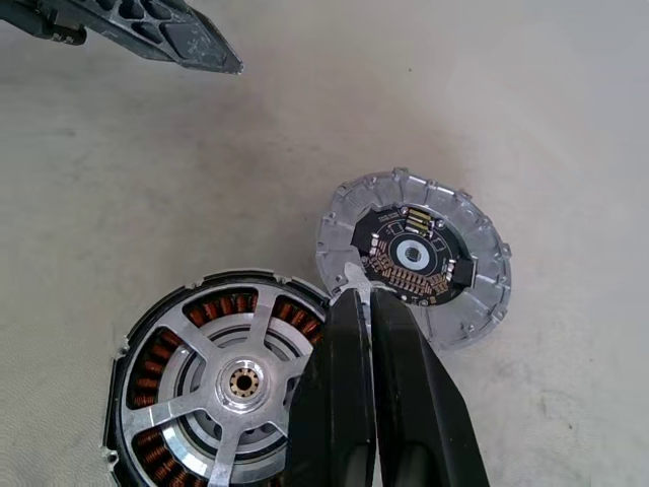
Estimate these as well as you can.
> Give me the depth of the spoked rotor near (236, 380).
13.1 cm
> Assess if the point at (296, 314) is at a larger distance from the camera than the lid near (415, 257). Answer yes or no.
No
> Does the point at (145, 449) or the point at (276, 231) sit farther from the camera?
The point at (276, 231)
> Out of the point at (145, 388) and the point at (401, 466), which is closer in?
The point at (401, 466)
> The point at (296, 297) nearer to the lens than the point at (419, 462)? Answer yes or no.
No
> What distance separates the spoked rotor near (236, 380) from the lid near (415, 257)?
9.4 cm
